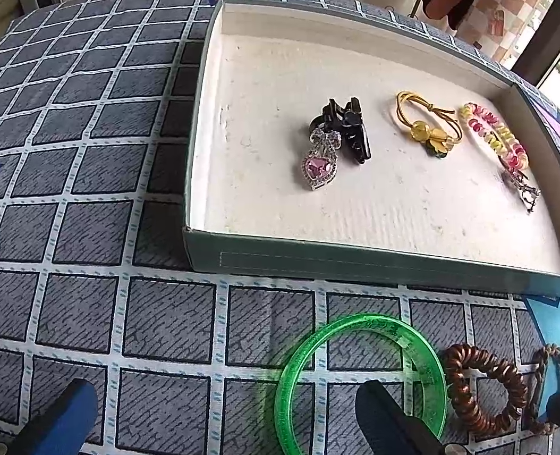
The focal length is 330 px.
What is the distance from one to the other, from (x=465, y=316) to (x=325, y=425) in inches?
3.72

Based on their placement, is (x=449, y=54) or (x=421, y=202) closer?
(x=421, y=202)

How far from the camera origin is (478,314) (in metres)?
0.152

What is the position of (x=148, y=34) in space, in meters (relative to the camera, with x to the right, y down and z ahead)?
(-0.100, -0.170, 0.228)

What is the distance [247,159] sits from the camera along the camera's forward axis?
0.547ft

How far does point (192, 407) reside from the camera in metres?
0.109

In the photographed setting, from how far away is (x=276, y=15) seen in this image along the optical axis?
220mm

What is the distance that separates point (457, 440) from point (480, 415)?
19 millimetres

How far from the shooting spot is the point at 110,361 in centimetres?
11.1

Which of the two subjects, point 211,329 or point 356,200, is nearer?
point 211,329

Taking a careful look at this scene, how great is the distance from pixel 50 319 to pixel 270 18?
25.1 cm

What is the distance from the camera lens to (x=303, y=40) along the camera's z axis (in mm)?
239

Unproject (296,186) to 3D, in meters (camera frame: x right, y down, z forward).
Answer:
(0.008, -0.020, 0.162)

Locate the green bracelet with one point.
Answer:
(432, 391)

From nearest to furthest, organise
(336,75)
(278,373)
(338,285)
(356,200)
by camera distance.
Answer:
(278,373)
(338,285)
(356,200)
(336,75)

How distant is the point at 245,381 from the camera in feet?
0.384

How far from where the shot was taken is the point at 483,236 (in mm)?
174
